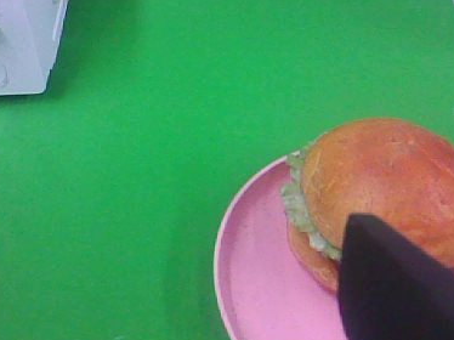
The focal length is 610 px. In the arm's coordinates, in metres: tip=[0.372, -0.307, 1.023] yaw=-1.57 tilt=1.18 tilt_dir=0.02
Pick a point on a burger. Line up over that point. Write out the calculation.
Burger: at (387, 193)
Spot straight below the gripper: below the picture
Gap right in the picture ≈ 0.116 m
Gap up in the picture ≈ 0.134 m
Picture right, in the arm's axes = (cos(yaw), sin(yaw)) = (cos(-1.57), sin(-1.57)) = (0.001, -1.000)
Picture up, in the arm's axes = (-sin(yaw), cos(yaw)) = (1.000, 0.001)
Move = gap right × picture right + gap up × picture up = 0.116 × (0.001, -1.000) + 0.134 × (1.000, 0.001) = (0.134, -0.116) m
Goal = tip + move = (0.372, -0.307) + (0.134, -0.116) = (0.506, -0.423) m
Length of the move = √(0.134² + (-0.116)²) = 0.177 m
Lined up to begin with (within 0.02 m)? 0.177 ≥ 0.02, so no
